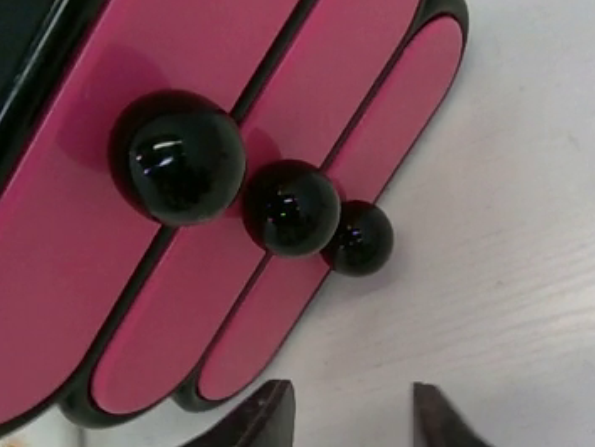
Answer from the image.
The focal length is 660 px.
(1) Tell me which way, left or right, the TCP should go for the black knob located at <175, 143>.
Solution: The black knob located at <175, 143>? left.
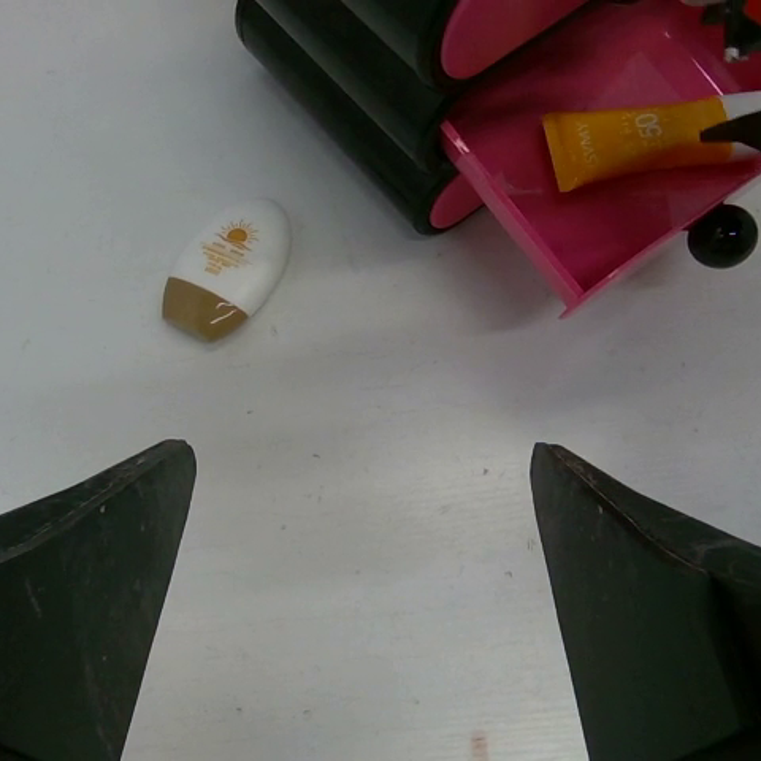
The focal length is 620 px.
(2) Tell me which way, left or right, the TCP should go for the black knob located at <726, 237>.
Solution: The black knob located at <726, 237>? right.
